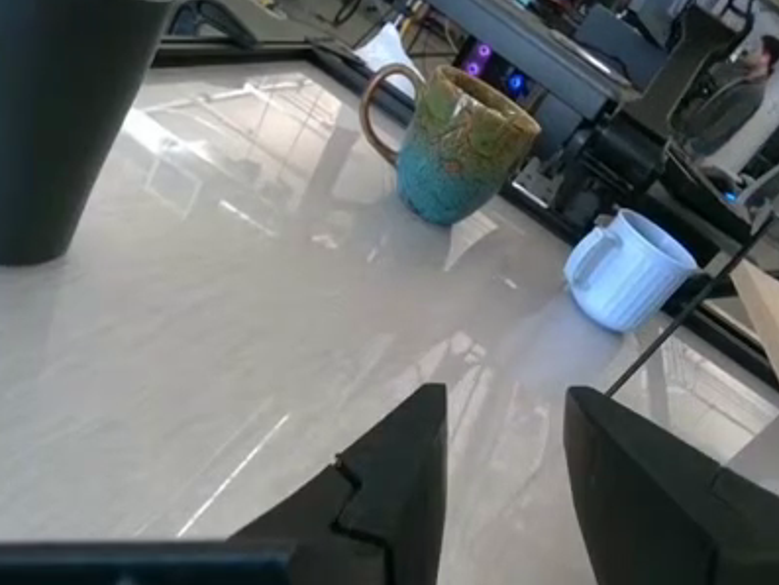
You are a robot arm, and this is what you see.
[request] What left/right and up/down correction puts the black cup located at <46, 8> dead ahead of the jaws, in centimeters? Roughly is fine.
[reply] 15 cm left, 8 cm up
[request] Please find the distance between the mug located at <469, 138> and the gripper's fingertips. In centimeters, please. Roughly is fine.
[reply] 43 cm
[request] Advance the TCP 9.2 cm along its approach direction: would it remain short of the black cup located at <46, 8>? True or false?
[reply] true
